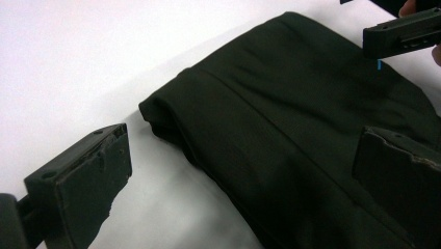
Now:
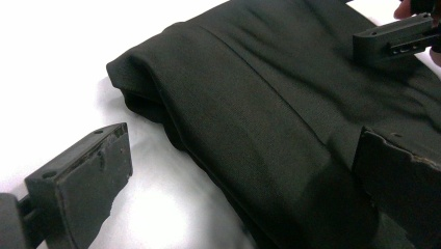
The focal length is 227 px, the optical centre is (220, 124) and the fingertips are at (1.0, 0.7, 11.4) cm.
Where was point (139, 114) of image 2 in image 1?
[163, 139]
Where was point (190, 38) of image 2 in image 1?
[197, 81]
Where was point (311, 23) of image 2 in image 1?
[301, 52]
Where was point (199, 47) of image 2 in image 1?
[203, 87]
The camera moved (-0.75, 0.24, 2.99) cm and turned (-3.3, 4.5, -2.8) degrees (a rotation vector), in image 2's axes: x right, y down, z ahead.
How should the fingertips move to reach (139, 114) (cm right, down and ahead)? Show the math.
In image 1: (163, 139)
Lens distortion: small
With the camera's turn undone = (163, 139) rotated by (3.3, -4.5, 2.8) degrees = (143, 123)
Parallax in y = 123 − 114 = 9 px, too small to triangulate
Estimated depth ≈ 10.1 cm
Right of the camera = (x − centre x) × depth / focal length = (139 − 220) × 10.1 / 227 = -3.6 cm
Down from the camera = (y − centre y) × depth / focal length = (114 − 124) × 10.1 / 227 = -0.4 cm
Offset = (right, down, depth) − fingertips = (-3.6, -0.4, 10.1) − (1.0, 0.7, 11.4) = (-4.6, -1.1, -1.3) cm
Between the fingers? maybe
